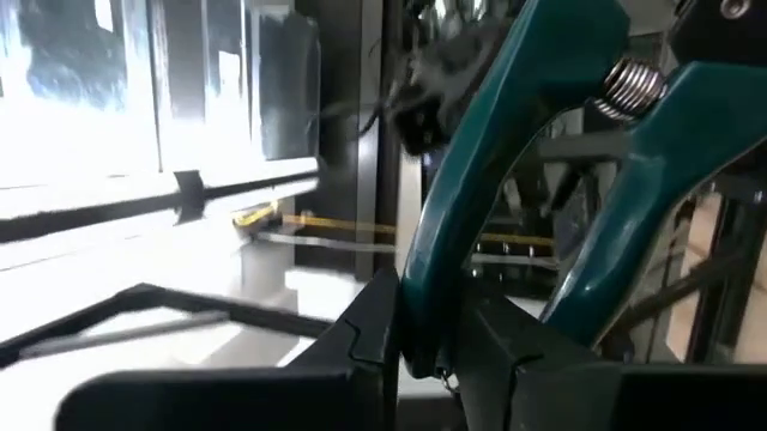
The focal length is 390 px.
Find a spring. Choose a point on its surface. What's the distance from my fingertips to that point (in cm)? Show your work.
Where the fingertips would meet: pixel (429, 282), depth ≈ 10.9 cm
Spring: pixel (633, 79), depth ≈ 7.7 cm
Forward = object depth − fingertip depth = 7.7 − 10.9 = -3.2 cm
Right of the fingertips ≈ 3.8 cm
Down from the fingertips ≈ -4.6 cm
Total distance = √(forward² + right² + down²) = √((-3.2)² + 3.8² + (-4.6)²) = 6.8 cm
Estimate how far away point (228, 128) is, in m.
2.362
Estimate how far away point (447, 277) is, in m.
0.089
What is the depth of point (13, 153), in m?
1.347
